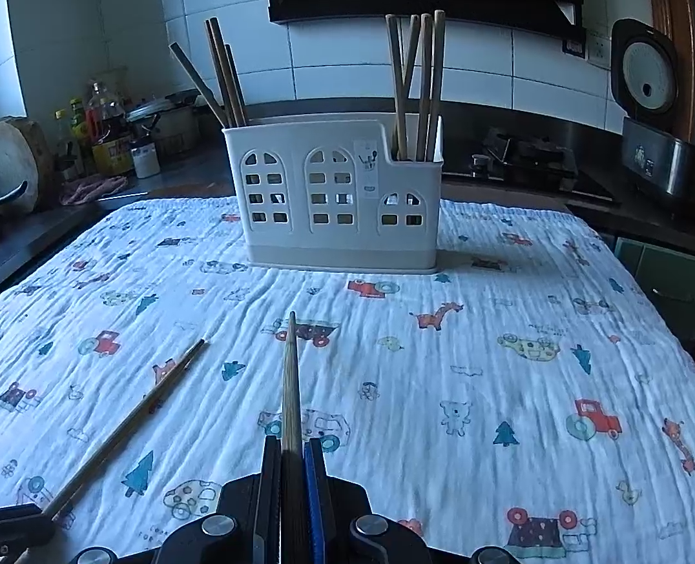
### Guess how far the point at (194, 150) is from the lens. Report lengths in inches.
44.0

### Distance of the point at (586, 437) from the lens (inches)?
7.9

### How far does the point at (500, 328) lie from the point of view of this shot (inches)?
11.6

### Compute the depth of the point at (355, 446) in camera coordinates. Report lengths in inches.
8.0

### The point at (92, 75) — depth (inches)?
39.9

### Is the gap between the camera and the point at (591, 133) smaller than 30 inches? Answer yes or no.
No.

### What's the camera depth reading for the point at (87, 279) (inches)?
15.7

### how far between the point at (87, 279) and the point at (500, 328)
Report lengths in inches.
17.3

